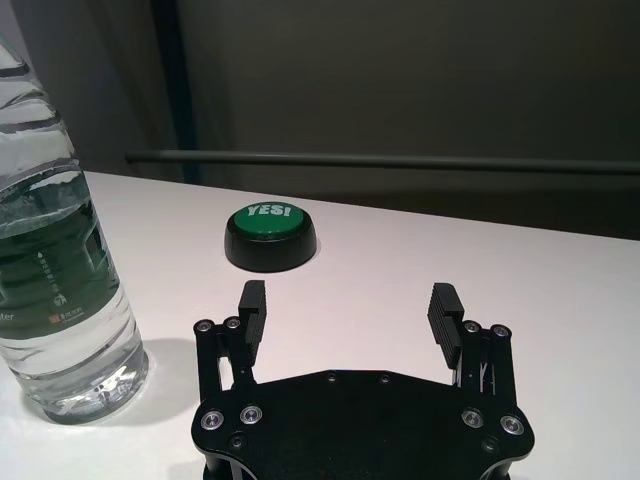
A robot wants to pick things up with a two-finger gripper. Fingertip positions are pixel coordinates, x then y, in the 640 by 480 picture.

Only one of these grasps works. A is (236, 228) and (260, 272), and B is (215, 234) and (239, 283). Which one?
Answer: A

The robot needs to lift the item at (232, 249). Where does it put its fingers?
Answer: [[224, 255], [319, 240]]

